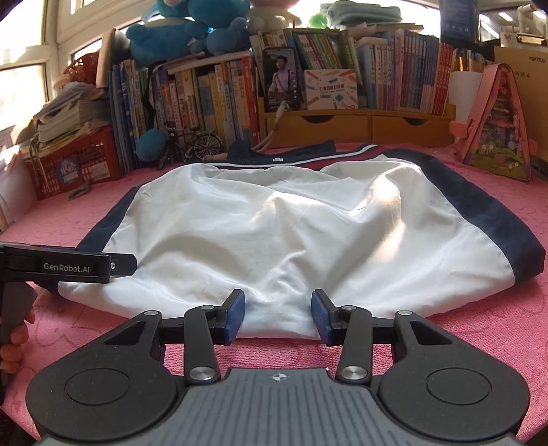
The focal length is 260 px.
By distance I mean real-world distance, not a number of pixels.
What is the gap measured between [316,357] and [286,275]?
0.196 feet

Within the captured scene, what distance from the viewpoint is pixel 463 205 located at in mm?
207

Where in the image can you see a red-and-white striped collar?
(349, 156)

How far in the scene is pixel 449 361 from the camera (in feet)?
0.164

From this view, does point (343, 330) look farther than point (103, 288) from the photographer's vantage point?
No

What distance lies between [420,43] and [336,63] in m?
0.237

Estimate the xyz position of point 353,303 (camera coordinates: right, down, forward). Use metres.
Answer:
(0.051, 0.052, 0.156)

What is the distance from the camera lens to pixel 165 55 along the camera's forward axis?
476 mm

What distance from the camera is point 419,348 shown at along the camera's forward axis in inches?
2.32

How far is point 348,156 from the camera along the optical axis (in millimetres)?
336

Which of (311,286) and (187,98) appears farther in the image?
(187,98)

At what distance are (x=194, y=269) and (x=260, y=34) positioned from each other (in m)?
0.578

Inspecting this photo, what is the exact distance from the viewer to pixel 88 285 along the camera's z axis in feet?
0.529

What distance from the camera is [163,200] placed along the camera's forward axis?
249 millimetres

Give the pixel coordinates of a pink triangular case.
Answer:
[497,134]

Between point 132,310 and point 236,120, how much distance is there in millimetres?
523

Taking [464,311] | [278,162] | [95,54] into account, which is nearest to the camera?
[464,311]

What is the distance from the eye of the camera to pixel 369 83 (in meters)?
0.516

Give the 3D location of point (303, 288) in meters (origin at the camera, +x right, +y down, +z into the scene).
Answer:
(0.019, 0.043, 0.165)
